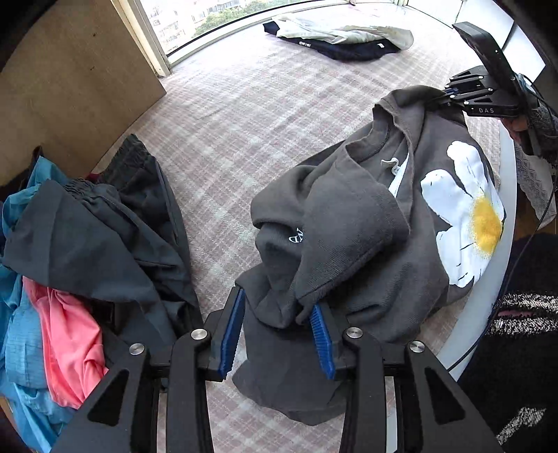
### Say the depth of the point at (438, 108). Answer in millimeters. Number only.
190

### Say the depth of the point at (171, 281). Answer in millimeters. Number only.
177

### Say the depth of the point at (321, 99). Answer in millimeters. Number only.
269

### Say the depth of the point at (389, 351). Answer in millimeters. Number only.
64

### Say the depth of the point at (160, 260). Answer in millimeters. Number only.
177

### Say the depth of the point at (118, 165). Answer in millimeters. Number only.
210

